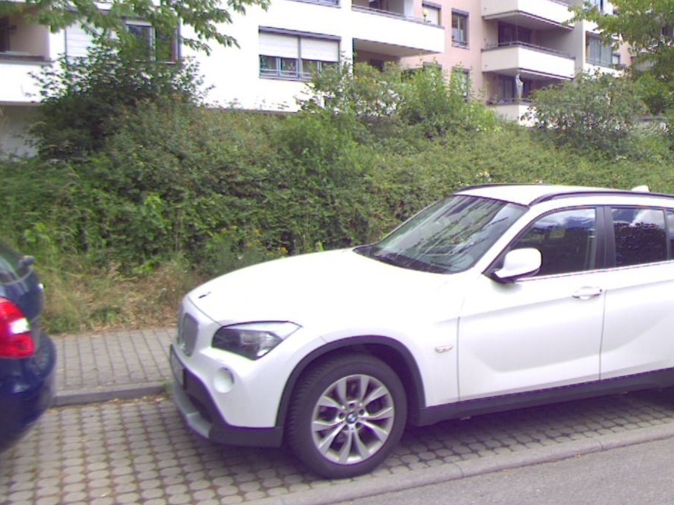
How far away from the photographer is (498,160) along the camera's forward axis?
10.3 m

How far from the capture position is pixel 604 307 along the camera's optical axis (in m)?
4.56

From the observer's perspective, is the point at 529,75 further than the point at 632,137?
Yes

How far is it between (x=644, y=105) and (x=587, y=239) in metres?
10.3

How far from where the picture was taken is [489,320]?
14.0 feet

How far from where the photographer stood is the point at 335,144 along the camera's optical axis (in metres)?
8.90

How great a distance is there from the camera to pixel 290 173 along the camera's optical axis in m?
8.77

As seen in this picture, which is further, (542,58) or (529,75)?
(529,75)

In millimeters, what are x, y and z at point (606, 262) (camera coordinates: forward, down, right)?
(4704, 77, 1791)

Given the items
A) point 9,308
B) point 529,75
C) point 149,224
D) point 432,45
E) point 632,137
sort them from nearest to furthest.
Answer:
point 9,308, point 149,224, point 632,137, point 432,45, point 529,75

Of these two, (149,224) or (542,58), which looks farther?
(542,58)

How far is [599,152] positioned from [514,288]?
25.7ft

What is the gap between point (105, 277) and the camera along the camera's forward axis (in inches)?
308

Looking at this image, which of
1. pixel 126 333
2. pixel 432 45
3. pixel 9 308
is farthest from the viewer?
pixel 432 45

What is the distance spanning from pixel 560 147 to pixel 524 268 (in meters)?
7.73

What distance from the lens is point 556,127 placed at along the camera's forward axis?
11579mm

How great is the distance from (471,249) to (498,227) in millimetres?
329

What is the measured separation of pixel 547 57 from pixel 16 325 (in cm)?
3705

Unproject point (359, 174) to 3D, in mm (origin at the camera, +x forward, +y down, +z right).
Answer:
(9248, -927, 292)

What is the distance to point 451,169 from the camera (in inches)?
388

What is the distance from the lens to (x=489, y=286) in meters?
4.34

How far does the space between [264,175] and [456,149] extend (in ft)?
10.3

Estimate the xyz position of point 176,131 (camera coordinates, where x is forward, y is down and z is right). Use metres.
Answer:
(8.67, -1.32, -1.75)
